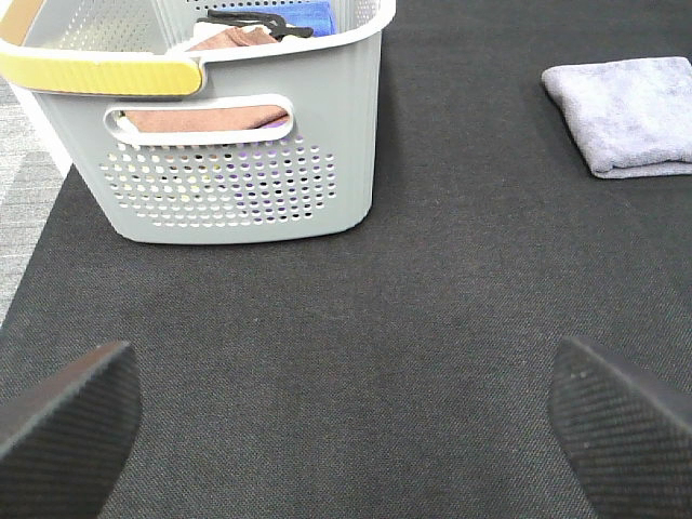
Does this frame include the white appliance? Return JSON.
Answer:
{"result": false}
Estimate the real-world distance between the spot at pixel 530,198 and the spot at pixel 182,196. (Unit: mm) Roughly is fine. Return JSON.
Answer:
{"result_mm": 293}
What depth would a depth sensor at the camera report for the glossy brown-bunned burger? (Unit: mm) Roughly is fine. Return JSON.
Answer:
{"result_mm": null}
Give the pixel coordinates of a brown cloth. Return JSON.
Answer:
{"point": [233, 38]}
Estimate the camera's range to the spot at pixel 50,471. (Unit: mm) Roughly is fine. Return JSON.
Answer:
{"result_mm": 82}
